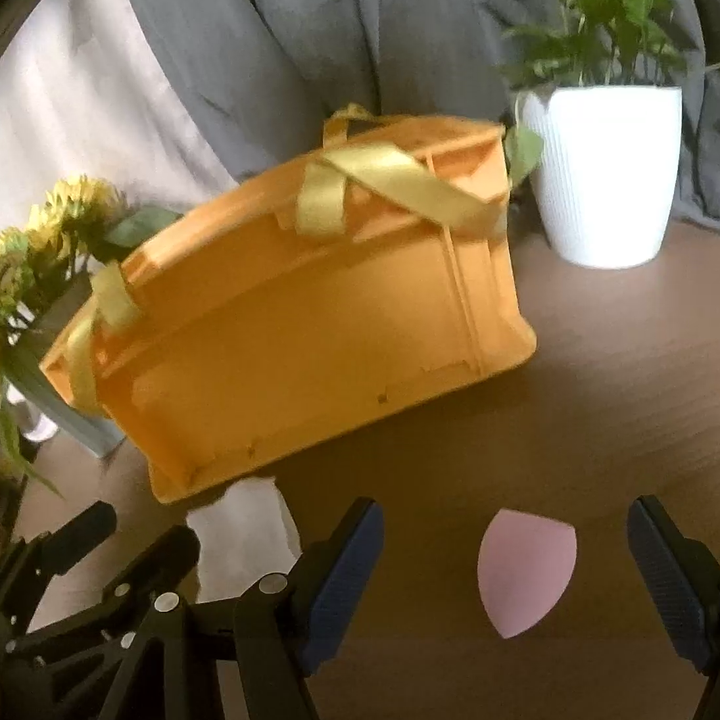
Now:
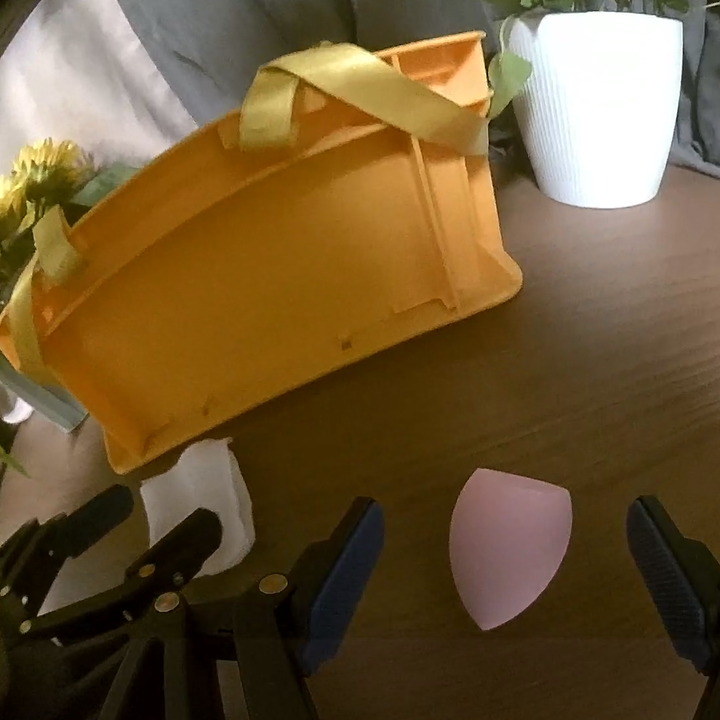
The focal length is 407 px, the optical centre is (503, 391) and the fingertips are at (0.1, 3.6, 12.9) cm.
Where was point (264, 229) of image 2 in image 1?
[313, 300]
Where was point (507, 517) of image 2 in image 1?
[524, 549]
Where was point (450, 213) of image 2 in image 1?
[474, 287]
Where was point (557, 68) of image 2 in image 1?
[566, 139]
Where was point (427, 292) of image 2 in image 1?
[454, 355]
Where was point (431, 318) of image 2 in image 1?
[457, 378]
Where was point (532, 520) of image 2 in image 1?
[545, 550]
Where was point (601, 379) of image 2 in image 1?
[607, 429]
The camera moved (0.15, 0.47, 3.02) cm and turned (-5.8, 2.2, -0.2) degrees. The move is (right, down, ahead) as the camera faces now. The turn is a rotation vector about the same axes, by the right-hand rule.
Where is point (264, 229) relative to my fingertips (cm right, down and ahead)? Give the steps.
Same point in image 1: (313, 300)
Lens distortion: too large to triangulate
Depth by eye ~ 13.6 cm
Right of the camera ~ -9.9 cm
Down from the camera ~ -6.6 cm
Offset = (right, down, depth) - fingertips = (-9.9, -6.6, 13.6) - (0.1, 3.6, 12.9) = (-10.0, -10.2, 0.7) cm
Is that point where the fingertips would close? no
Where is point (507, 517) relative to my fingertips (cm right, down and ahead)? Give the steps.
Same point in image 1: (524, 549)
Lens distortion: too large to triangulate
Depth by eye ~ 11.2 cm
Right of the camera = (x - centre x) * depth / focal length = (507 - 503) * 11.2 / 407 = 0.1 cm
Down from the camera = (y - centre y) * depth / focal length = (517 - 391) * 11.2 / 407 = 3.5 cm
Offset = (right, down, depth) - fingertips = (0.1, 3.5, 11.2) - (0.1, 3.6, 12.9) = (0.0, -0.1, -1.7) cm
Is that point where the fingertips would close? yes
